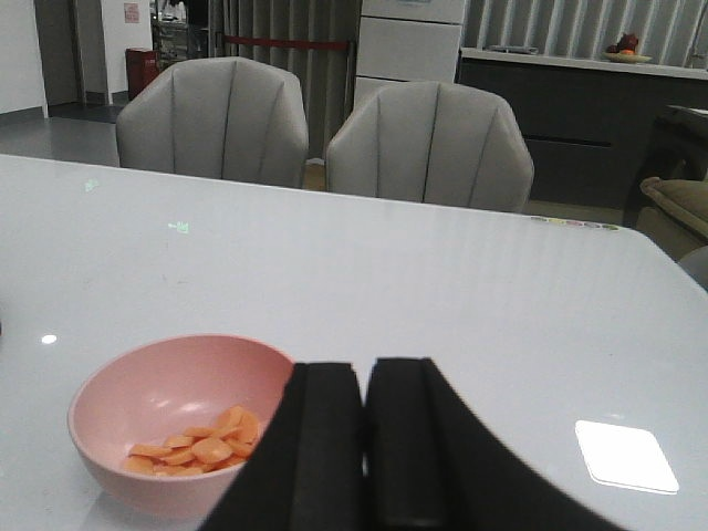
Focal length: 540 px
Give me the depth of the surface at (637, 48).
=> 112.9 in
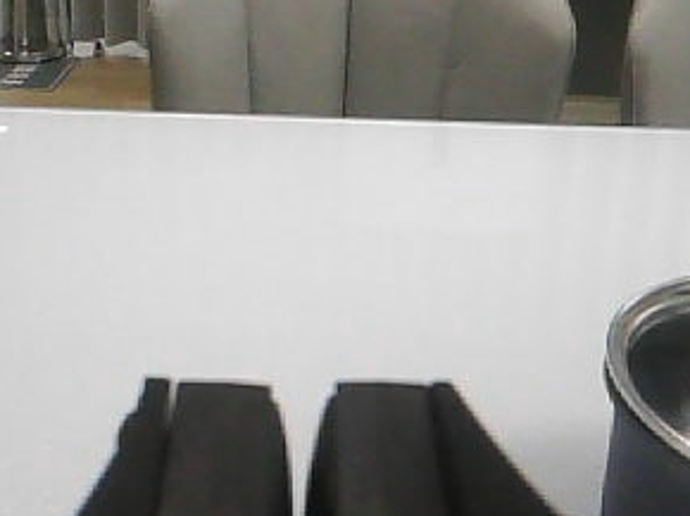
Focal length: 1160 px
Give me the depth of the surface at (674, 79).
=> 49.7 in
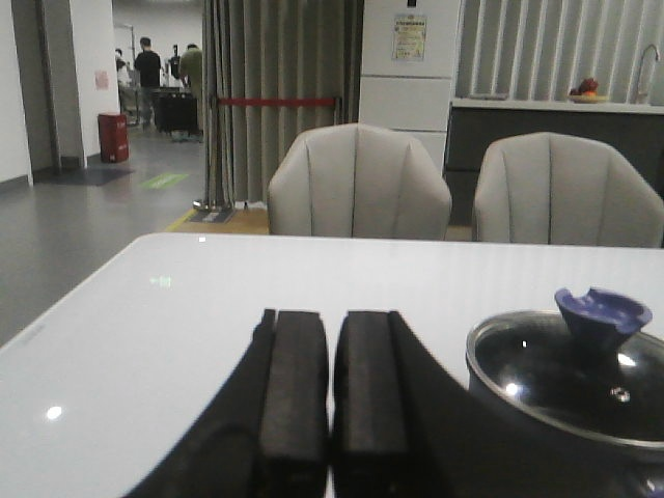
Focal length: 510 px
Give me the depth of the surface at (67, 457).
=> 15.2 in
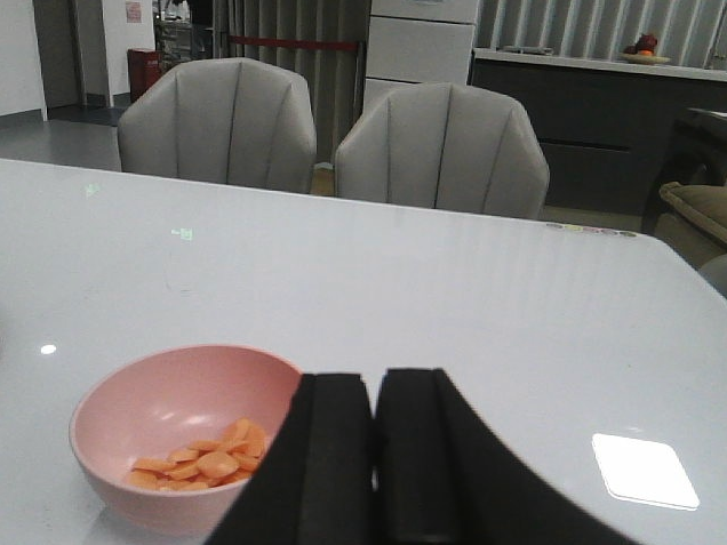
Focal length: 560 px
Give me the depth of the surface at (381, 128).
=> 49.7 in
